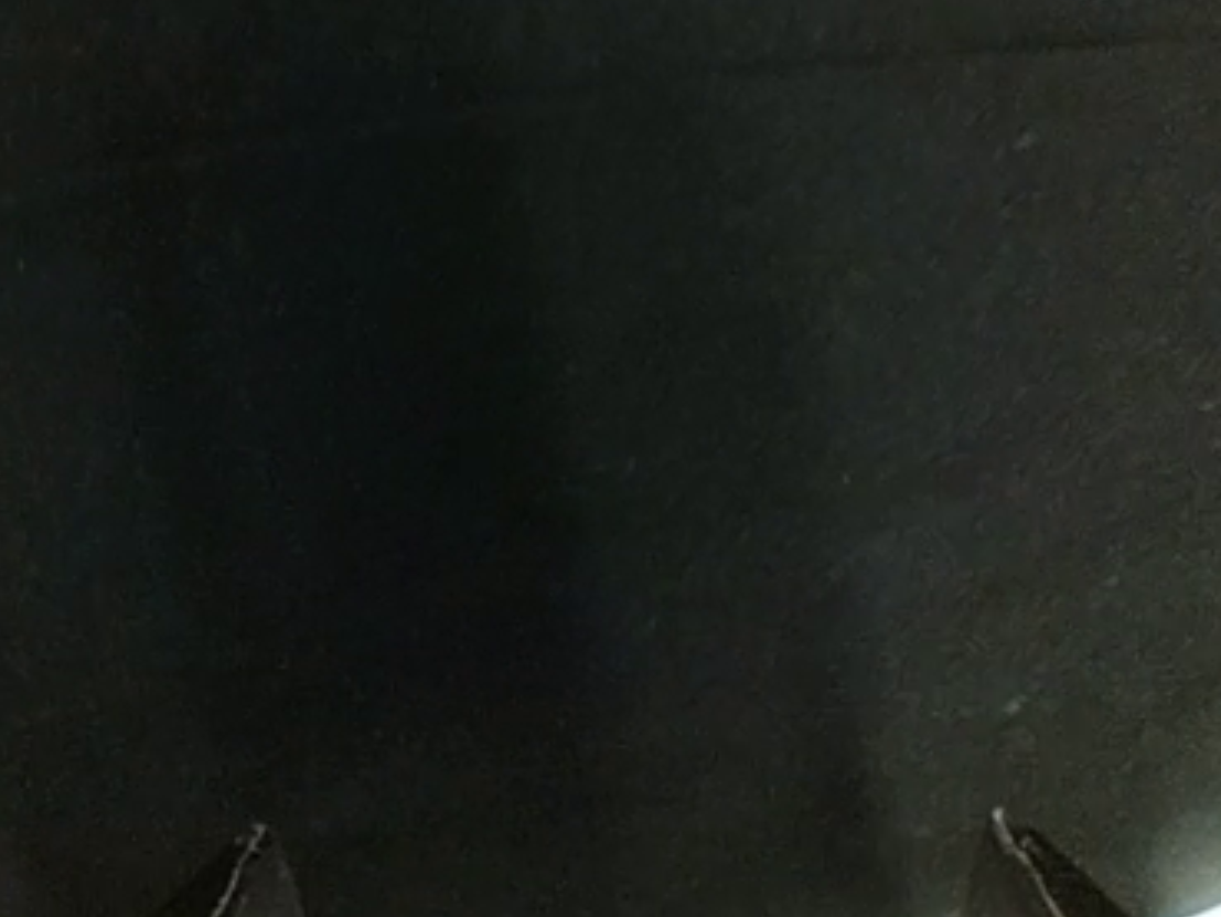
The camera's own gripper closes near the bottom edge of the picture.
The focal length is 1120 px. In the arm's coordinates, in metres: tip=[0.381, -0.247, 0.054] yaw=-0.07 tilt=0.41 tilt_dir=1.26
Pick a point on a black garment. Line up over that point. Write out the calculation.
Black garment: at (597, 216)
Where the gripper would land: (600, 728)
Error right in the picture ≈ 0.001 m
Error up in the picture ≈ 0.064 m
Picture right, in the arm's axes = (cos(yaw), sin(yaw)) = (cos(-0.07), sin(-0.07)) = (0.998, -0.070)
Picture up, in the arm's axes = (-sin(yaw), cos(yaw)) = (0.070, 0.998)
Move = error right · picture right + error up · picture up = 0.001 · (0.998, -0.070) + 0.064 · (0.070, 0.998) = (0.005, 0.064) m
Target = tip + move = (0.381, -0.247) + (0.005, 0.064) = (0.386, -0.183) m
Distance to move = √(0.005² + 0.064²) = 0.064 m
Already lined up (within 0.02 m)? 0.064 ≥ 0.02, so no
